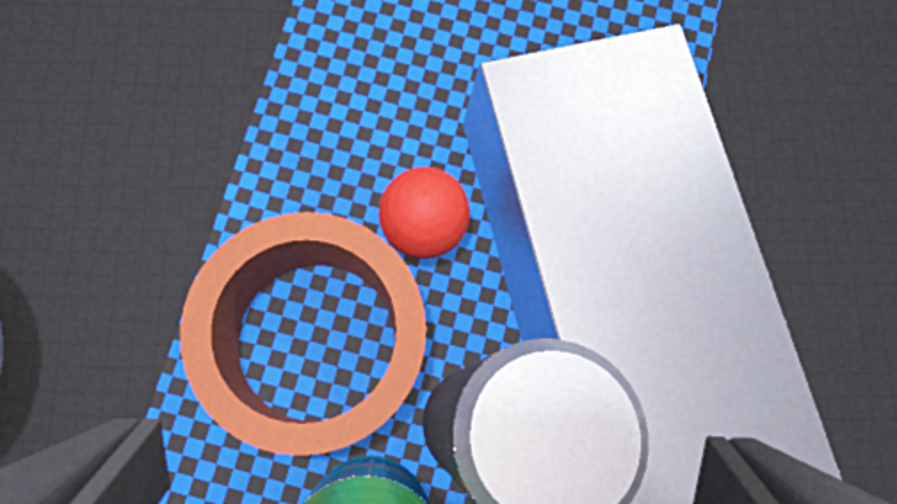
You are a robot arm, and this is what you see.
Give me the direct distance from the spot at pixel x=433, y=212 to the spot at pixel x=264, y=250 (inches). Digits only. 2.9
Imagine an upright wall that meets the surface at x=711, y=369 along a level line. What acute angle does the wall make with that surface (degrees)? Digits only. 90
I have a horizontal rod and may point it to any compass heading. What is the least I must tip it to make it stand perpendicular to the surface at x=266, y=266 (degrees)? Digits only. 0
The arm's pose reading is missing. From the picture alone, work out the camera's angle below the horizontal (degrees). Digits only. 74
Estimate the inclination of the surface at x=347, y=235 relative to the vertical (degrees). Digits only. 89
